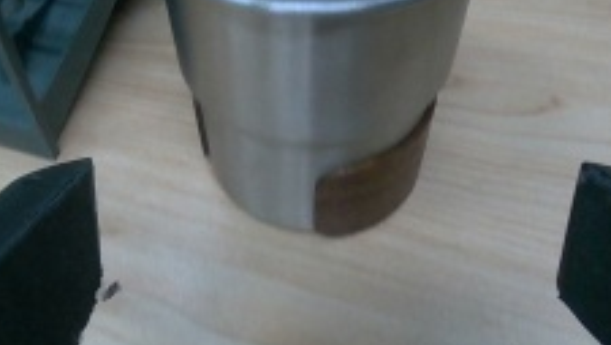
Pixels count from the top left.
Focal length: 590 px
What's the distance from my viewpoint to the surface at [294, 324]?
Roughly 155 millimeters.
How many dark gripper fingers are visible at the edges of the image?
There are two gripper fingers visible.
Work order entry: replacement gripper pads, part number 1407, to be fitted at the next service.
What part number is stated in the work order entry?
Part number 1407
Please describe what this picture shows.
A brushed metal vessel with brown wood-like panels near its base stands on a pale wooden surface, with a dark gripper finger on either side and part of a grey-green object at the upper left.
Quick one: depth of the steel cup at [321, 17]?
Roughly 108 millimeters.
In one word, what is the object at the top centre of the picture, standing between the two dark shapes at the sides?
Cup
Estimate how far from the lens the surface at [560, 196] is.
Roughly 181 millimeters.
